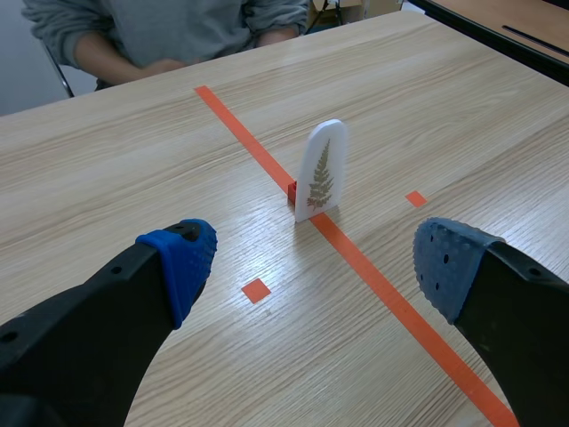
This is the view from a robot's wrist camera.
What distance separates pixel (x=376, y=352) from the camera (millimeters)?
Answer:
291 mm
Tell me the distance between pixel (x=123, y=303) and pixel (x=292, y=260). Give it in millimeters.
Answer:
258 mm
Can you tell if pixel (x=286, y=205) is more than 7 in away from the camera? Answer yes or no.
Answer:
yes
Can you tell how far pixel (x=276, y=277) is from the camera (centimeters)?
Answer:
32.6 cm
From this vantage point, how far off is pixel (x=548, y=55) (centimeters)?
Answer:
61.7 cm
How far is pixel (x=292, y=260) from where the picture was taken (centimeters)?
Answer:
33.7 cm
